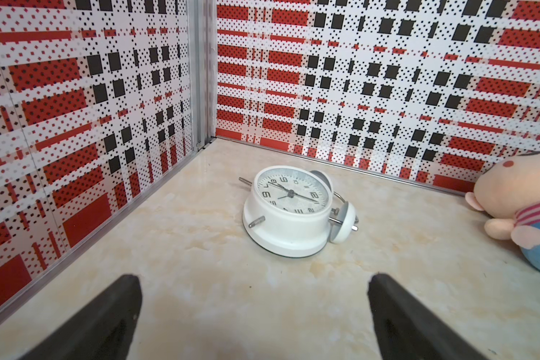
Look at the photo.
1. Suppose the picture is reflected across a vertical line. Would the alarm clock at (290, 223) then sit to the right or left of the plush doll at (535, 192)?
right
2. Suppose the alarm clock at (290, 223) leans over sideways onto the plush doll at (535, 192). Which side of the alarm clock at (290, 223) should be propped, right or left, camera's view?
right
